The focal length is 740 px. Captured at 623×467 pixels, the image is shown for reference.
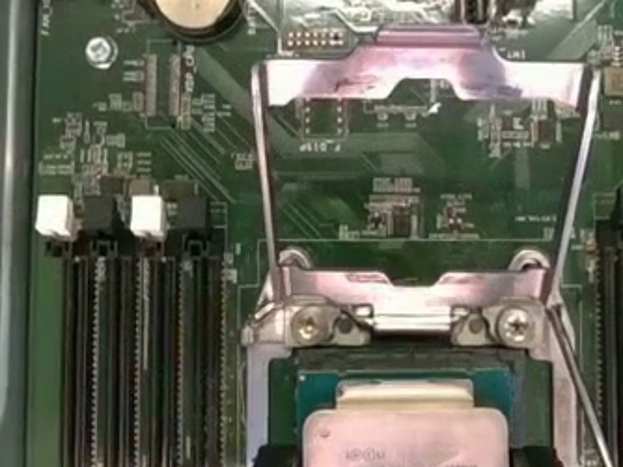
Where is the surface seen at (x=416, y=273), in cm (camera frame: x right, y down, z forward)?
(2.5, 0.9, 17.3)

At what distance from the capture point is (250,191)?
6.95 inches

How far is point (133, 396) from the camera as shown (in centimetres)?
17.7

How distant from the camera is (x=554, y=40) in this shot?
17.1 centimetres

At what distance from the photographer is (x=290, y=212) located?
0.576 feet

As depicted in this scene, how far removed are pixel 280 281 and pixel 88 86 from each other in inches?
2.60

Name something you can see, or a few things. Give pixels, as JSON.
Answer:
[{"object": "thin wire locking lever", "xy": [592, 421]}, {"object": "cpu cover", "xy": [424, 75]}]

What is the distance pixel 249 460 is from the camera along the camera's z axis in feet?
0.571

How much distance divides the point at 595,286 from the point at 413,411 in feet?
0.172

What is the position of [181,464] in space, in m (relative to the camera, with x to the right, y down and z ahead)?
(-0.030, 0.053, 0.176)

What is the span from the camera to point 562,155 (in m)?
0.170

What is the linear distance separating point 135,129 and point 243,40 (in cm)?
3.4

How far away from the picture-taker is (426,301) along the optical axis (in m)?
0.170

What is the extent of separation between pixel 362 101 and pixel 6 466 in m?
0.117

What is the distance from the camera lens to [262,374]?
0.571 feet
